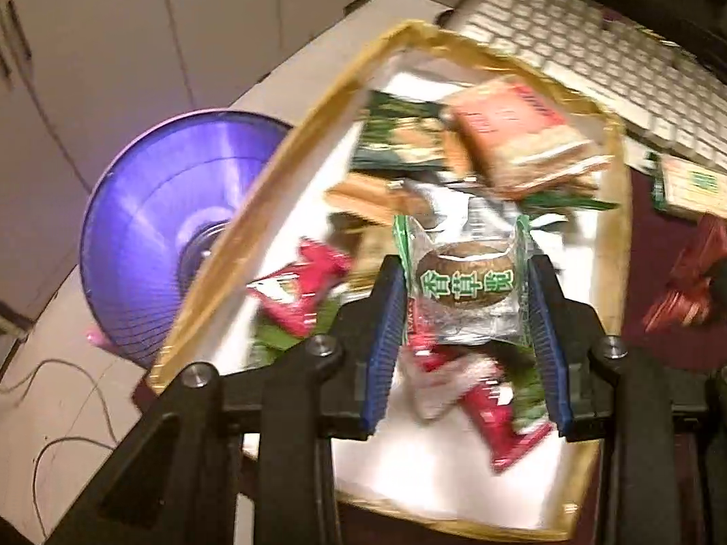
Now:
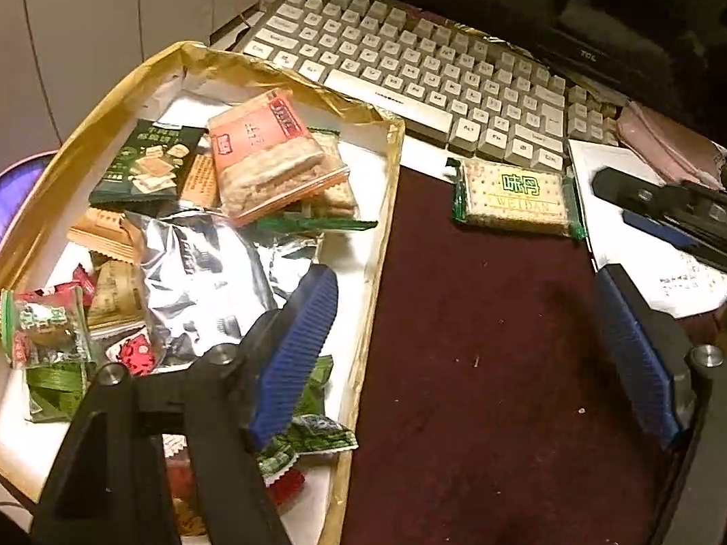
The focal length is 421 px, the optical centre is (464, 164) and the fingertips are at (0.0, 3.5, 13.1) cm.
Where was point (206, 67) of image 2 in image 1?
[435, 46]
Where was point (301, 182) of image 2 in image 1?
[568, 165]
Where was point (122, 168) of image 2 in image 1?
[378, 136]
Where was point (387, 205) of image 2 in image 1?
[623, 192]
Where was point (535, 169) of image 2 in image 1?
[714, 169]
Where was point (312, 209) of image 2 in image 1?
[567, 189]
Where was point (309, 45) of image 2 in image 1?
[523, 35]
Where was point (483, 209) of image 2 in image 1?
[679, 201]
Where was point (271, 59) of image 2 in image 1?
[491, 44]
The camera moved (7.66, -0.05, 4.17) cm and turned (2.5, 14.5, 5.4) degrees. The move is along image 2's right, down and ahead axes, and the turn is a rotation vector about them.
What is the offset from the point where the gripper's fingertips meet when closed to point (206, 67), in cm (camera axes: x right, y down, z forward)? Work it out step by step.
In image 1: (435, 46)
Lens distortion: too large to triangulate
Depth by eye: about 25.2 cm
Right of the camera: about -18.2 cm
Down from the camera: about -6.9 cm
Offset = (right, down, depth) - fingertips = (-18.2, -6.9, 25.2) - (0.0, 3.5, 13.1) = (-18.2, -10.4, 12.1) cm
Would closing now pinch that exact spot? no
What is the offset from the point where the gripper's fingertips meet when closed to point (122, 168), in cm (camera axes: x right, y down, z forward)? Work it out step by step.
In image 1: (378, 136)
Lens distortion: too large to triangulate
Depth by eye: about 16.6 cm
Right of the camera: about -17.8 cm
Down from the camera: about 0.2 cm
Offset = (right, down, depth) - fingertips = (-17.8, 0.2, 16.6) - (0.0, 3.5, 13.1) = (-17.8, -3.3, 3.5) cm
Would closing now pinch that exact spot? no
